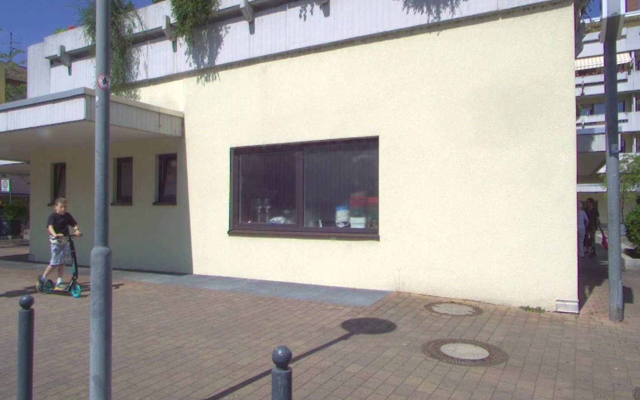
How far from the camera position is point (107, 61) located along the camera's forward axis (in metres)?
2.42

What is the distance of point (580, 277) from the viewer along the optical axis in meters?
5.59

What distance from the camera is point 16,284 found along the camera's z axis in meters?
7.65

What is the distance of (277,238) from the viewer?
25.3ft

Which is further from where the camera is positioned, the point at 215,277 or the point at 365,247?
the point at 215,277

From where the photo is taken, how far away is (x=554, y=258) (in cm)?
574

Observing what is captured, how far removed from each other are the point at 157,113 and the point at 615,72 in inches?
283

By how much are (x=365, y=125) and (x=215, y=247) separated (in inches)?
143

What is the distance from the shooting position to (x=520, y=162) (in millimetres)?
5963

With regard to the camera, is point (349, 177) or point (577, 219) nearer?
point (577, 219)

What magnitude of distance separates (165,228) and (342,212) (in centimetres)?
390

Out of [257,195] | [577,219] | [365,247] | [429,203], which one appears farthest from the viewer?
[257,195]

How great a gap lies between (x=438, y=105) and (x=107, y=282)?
6231mm

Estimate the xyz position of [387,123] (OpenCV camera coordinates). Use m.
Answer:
(1.04, -1.14, 6.82)

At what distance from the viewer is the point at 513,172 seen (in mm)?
6013

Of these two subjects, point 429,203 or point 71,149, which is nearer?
point 429,203

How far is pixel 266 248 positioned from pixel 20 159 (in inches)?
375

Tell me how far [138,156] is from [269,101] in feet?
11.4

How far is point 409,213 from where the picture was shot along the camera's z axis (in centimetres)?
665

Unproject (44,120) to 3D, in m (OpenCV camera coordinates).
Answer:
(-4.67, -1.30, 7.51)

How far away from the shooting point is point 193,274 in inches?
337

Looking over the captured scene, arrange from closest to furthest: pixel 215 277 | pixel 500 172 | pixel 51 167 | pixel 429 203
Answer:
pixel 500 172
pixel 429 203
pixel 215 277
pixel 51 167

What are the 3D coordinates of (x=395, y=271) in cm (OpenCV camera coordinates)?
(115, 105, 671)
